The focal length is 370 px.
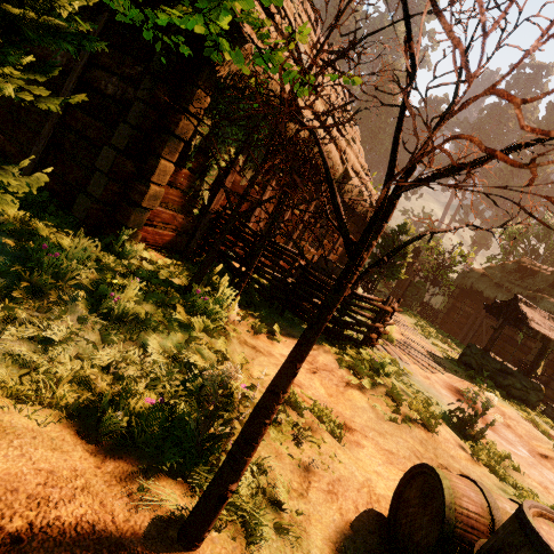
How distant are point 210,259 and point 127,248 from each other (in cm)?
114

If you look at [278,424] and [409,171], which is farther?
[278,424]

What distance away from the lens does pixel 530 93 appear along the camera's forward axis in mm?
61441

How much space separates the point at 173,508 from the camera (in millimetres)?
2152

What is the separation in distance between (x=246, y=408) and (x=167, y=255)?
14.0 ft

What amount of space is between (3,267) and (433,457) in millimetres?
5115

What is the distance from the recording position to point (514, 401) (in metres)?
10.9

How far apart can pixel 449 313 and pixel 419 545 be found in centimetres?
2297

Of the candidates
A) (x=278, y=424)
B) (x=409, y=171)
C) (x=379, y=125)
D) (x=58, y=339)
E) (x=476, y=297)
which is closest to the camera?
(x=409, y=171)

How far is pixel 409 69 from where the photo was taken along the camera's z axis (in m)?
0.83

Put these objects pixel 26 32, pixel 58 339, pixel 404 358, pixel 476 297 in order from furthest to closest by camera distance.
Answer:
1. pixel 476 297
2. pixel 404 358
3. pixel 58 339
4. pixel 26 32

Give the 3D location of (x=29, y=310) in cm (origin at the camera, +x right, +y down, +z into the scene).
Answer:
(-213, 27, 325)

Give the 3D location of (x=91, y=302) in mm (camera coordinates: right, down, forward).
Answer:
(-1806, 228, 3672)

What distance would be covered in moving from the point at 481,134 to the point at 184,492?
238 feet

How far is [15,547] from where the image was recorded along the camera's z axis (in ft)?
5.20

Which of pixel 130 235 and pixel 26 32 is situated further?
pixel 130 235

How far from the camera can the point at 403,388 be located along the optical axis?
5.80 meters

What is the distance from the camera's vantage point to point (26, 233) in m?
3.99

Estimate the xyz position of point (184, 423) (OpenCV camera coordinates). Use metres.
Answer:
(-0.68, 1.07, 2.84)

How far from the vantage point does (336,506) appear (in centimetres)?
282

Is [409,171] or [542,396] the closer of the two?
[409,171]

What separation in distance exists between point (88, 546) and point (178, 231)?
532 centimetres

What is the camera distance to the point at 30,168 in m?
5.99
